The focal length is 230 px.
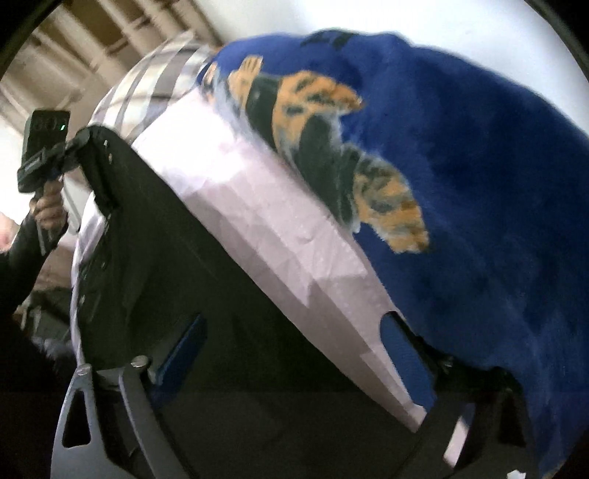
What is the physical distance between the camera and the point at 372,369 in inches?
4.94

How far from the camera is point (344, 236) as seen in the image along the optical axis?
0.538 ft

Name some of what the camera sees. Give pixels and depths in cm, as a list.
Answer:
- black pants (221, 294): 17.6 cm
- pink sheet (257, 206): 20.1 cm
- checked pillow (158, 81): 39.7 cm

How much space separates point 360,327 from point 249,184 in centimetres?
16.3

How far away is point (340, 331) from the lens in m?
0.142

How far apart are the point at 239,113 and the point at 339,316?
19.9 cm

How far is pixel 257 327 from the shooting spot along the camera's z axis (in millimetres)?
159

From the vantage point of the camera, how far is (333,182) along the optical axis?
0.102m

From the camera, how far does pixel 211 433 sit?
0.128 meters

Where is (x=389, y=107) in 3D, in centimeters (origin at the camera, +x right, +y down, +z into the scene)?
(4.0, -5.9, 7.4)

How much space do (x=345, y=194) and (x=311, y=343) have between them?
0.331 ft

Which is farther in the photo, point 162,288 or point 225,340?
point 162,288

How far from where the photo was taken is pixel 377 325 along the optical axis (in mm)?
136

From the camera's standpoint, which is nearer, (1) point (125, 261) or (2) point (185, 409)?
(2) point (185, 409)

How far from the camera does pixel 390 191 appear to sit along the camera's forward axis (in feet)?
0.250

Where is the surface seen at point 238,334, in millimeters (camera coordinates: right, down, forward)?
(-42, 63, 160)

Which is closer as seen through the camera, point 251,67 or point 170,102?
point 251,67

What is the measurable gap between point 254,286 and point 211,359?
6.9 centimetres
